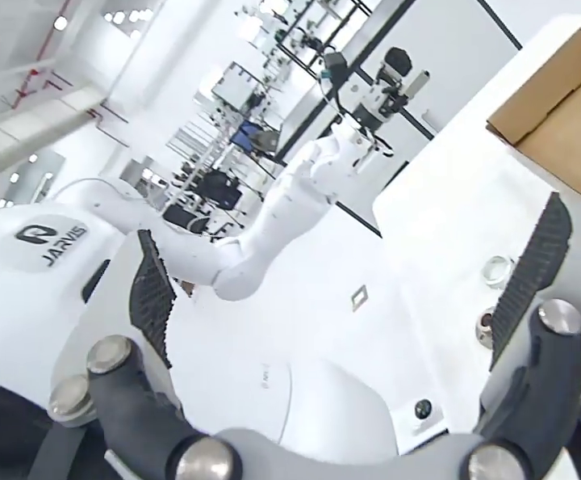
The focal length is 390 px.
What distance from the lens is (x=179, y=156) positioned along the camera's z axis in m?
6.10

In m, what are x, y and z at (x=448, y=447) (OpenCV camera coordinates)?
(0.024, 0.033, 0.060)

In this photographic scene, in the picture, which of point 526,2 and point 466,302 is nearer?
point 466,302

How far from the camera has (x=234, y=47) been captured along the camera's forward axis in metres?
5.71

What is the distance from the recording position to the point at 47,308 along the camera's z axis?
0.39m

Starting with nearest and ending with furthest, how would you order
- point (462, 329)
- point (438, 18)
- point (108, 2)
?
1. point (462, 329)
2. point (438, 18)
3. point (108, 2)

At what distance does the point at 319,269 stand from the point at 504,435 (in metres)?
2.92

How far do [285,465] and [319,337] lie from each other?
243.1cm

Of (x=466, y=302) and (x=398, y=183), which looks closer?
(x=466, y=302)

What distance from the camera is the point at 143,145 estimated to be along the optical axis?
6220 mm

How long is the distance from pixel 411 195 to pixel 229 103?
5.14m

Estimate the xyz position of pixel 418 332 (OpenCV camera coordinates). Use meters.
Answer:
(0.196, 0.148, 0.603)

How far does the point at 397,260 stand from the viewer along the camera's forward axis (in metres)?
0.78

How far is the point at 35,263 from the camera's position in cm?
40.4

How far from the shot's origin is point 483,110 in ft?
2.46

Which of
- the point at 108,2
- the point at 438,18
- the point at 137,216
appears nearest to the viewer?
the point at 137,216

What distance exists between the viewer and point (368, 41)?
0.97 meters

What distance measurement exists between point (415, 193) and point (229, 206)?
325.6cm

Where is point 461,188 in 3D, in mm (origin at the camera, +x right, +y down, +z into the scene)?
(312, -93, 687)

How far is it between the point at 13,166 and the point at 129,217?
6.33m

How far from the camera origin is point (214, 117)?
5637 mm

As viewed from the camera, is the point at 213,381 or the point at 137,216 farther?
the point at 137,216

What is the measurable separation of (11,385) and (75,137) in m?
6.61
